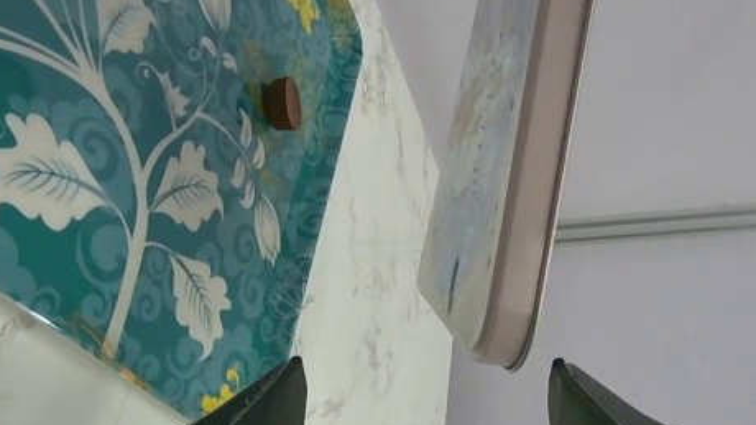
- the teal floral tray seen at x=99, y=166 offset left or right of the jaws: left 13.8 cm
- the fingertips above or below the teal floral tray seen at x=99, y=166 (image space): below
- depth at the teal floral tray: 27.0 cm
